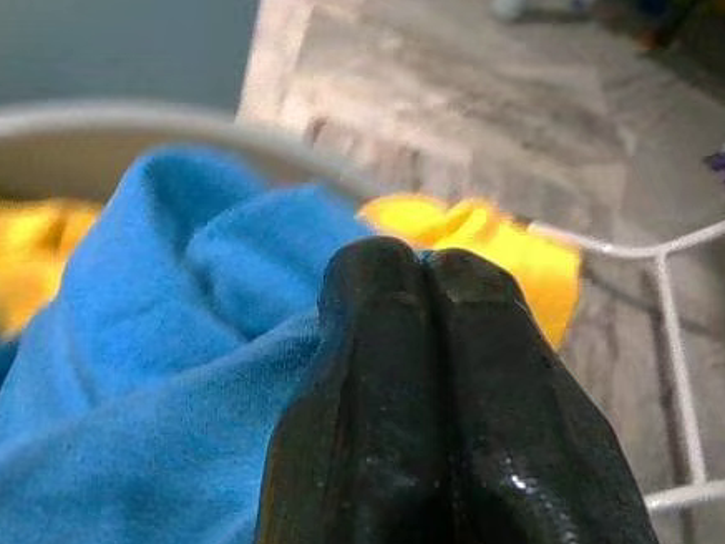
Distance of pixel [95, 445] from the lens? 9.5 centimeters
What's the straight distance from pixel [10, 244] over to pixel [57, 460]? 13.8 centimeters
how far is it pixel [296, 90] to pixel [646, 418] 82.5 centimeters
